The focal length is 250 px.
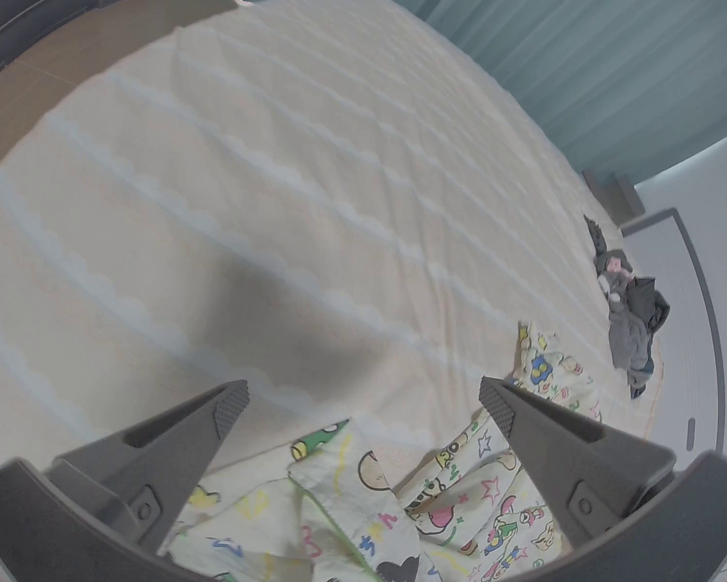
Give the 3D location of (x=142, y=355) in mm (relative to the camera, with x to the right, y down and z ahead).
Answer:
(-132, 43, 118)

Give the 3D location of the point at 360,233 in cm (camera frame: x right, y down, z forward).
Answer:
(-0.3, -5.0, 21.5)

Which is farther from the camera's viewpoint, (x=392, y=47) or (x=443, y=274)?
(x=392, y=47)

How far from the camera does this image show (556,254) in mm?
432

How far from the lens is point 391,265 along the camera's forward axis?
8.74 inches

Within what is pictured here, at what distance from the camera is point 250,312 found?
15.8 cm

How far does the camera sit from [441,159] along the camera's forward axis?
0.310 m

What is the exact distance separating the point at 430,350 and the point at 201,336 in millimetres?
180

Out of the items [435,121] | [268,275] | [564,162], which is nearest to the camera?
[268,275]

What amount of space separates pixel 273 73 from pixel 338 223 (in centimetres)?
21.4

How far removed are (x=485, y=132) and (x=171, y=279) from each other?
0.577 meters

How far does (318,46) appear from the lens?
0.268 m

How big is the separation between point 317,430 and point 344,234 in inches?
5.99

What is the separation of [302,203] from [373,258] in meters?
0.077

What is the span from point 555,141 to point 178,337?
5.824 ft

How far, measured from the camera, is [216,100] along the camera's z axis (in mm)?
178

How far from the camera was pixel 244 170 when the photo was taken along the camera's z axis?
0.178m

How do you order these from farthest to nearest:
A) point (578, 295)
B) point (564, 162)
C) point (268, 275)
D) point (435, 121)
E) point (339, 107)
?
point (564, 162)
point (578, 295)
point (435, 121)
point (339, 107)
point (268, 275)

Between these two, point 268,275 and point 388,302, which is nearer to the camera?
point 268,275

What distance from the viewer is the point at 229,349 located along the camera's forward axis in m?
0.146

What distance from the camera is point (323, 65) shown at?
0.853ft

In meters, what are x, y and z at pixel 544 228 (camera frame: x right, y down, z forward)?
(0.375, -0.119, 0.433)

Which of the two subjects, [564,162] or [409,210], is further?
[564,162]
